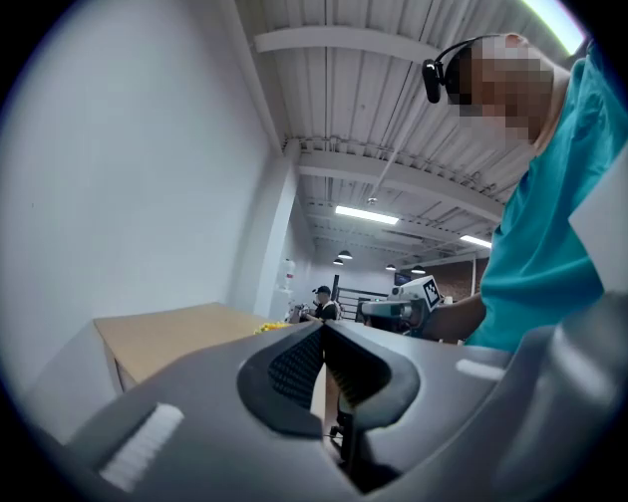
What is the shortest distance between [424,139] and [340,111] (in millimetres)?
1084

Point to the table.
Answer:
(166, 336)

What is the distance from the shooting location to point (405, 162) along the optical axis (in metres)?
1.82

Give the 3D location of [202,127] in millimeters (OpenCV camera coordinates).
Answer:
(-697, -765, 654)

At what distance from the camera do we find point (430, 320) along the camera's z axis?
0.798ft

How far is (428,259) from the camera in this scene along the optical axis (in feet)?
16.10

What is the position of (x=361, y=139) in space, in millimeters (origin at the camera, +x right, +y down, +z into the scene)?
(612, -1456, 1651)

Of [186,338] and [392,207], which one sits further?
[392,207]

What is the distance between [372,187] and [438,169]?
120.0 cm

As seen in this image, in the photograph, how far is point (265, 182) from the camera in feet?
5.51

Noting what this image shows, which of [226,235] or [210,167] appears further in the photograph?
[226,235]

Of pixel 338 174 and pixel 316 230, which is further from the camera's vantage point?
pixel 316 230

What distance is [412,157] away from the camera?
5.446 ft

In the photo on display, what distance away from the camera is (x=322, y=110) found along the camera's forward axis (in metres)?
1.34

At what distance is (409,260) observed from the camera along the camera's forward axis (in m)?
5.16

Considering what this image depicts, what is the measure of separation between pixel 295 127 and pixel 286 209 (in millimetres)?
1114

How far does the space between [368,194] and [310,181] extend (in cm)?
121.6

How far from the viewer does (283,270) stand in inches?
90.85
